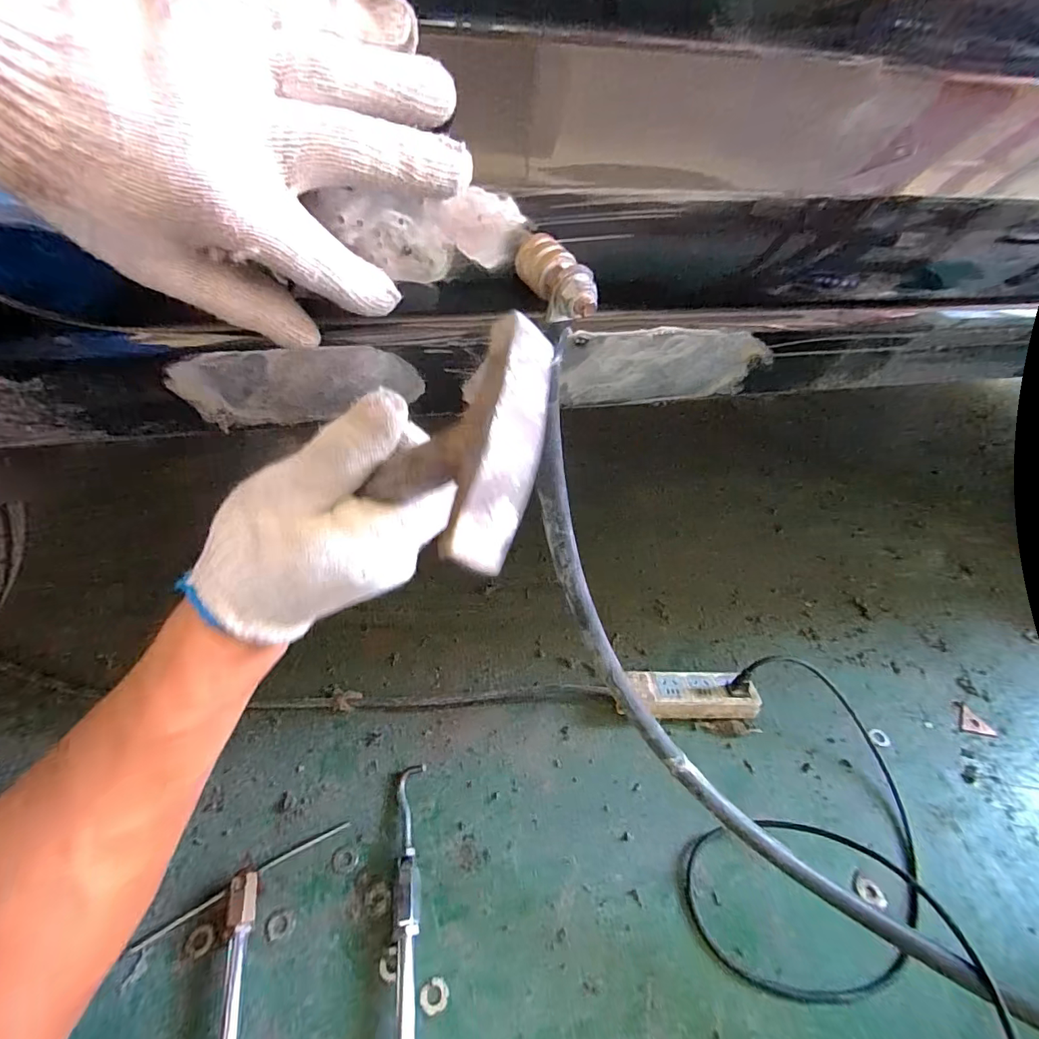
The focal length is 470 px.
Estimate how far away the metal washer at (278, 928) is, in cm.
43.8
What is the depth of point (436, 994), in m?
0.408
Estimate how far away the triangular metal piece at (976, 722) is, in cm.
62.4
